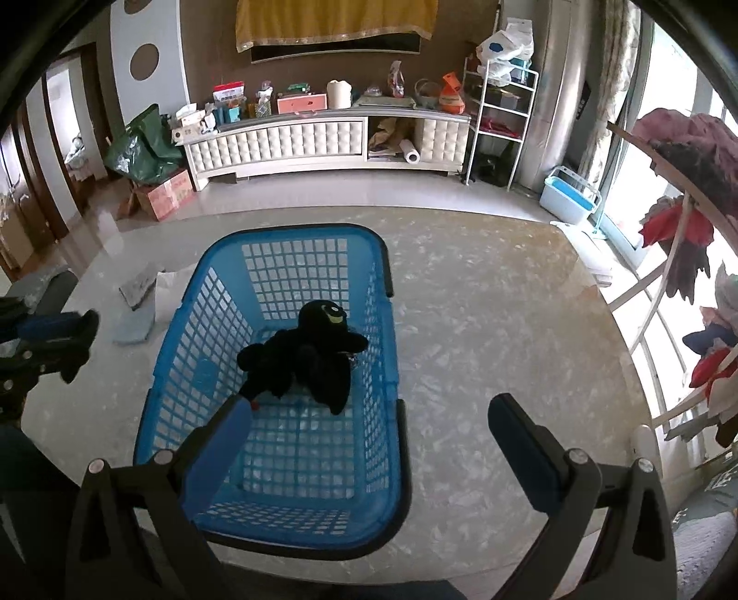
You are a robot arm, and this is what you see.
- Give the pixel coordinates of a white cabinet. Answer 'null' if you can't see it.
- [323, 138]
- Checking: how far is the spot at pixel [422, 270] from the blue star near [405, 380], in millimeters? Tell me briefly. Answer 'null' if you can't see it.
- null
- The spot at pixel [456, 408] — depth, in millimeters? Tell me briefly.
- About 275 mm.
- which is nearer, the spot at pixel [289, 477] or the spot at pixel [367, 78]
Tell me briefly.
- Should be the spot at pixel [289, 477].
